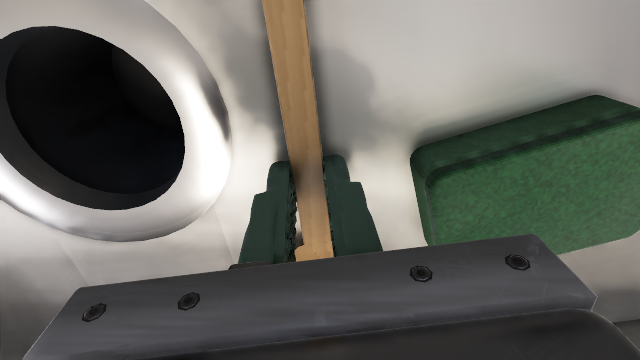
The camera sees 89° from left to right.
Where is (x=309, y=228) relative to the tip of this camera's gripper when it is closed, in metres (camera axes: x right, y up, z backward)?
(0.000, -0.028, -0.006)

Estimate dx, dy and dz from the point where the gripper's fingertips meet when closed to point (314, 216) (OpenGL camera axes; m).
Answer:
(0.003, -0.021, -0.003)

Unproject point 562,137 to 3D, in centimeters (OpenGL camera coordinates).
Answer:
(9.7, 1.7, -13.0)

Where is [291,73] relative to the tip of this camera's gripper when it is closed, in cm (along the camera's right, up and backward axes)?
(-0.6, 4.1, 3.1)

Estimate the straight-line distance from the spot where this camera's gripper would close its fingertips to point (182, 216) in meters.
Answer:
0.07

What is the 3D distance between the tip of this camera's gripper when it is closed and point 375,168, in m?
0.03

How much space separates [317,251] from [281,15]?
0.12 meters

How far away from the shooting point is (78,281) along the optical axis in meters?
0.20

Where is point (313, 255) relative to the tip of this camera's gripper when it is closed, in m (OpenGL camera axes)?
(0.002, -0.045, -0.018)

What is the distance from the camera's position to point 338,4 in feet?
0.42

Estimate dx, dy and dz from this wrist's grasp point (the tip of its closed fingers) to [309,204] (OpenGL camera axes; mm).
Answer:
(0, -15, 1)

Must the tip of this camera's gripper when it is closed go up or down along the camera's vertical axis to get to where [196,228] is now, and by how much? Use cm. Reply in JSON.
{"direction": "down", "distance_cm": 2.9}

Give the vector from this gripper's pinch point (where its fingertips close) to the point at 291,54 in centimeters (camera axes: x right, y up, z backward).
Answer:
(-0.6, 4.7, 3.5)

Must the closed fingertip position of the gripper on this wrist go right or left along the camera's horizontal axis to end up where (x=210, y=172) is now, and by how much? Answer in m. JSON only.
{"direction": "left", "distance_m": 0.049}

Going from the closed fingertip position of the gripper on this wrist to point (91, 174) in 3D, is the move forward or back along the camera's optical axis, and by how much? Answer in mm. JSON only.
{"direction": "forward", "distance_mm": 31}

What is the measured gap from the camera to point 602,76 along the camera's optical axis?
14.9 centimetres

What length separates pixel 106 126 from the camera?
0.23m

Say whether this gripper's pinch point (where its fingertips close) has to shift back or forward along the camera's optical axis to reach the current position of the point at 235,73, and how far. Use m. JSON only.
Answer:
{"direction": "back", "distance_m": 0.023}
